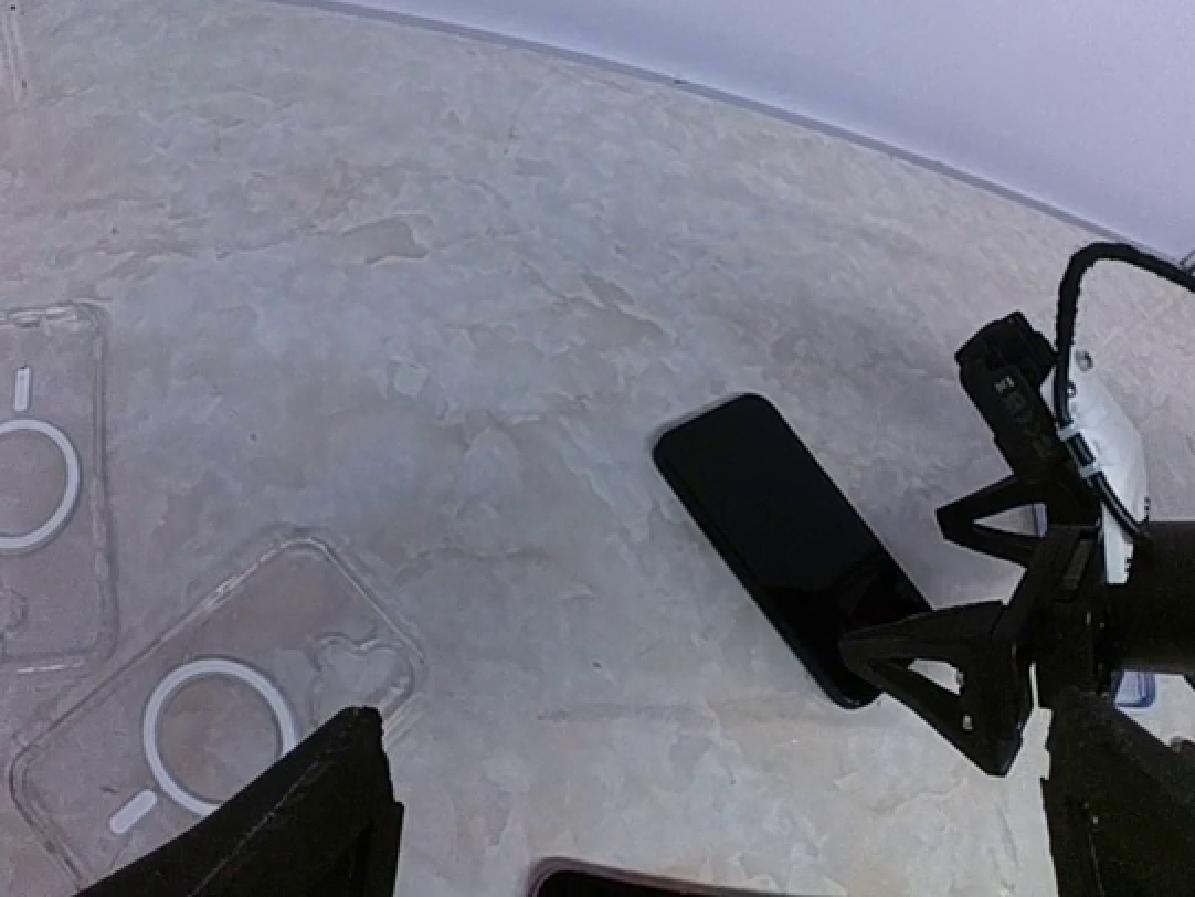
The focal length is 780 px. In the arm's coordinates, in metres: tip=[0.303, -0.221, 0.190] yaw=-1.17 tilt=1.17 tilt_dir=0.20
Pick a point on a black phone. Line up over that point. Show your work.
Black phone: pixel (738, 467)
Spot straight below the gripper: (491, 828)
Offset right in the picture: about 0.095 m
Offset up in the picture: about 0.163 m
Picture right, in the arm's axes = (cos(yaw), sin(yaw)) = (cos(-1.17), sin(-1.17)) = (0.390, -0.921)
Picture up, in the arm's axes = (-sin(yaw), cos(yaw)) = (0.921, 0.390)
Move = offset right * picture right + offset up * picture up = 0.095 * (0.390, -0.921) + 0.163 * (0.921, 0.390) = (0.187, -0.024) m
Target = tip + move = (0.303, -0.221) + (0.187, -0.024) = (0.490, -0.245) m
Length of the move = sqrt(0.187^2 + (-0.024)^2) = 0.189 m
Lined up to begin with (within 0.02 m)? 0.189 >= 0.02, so no
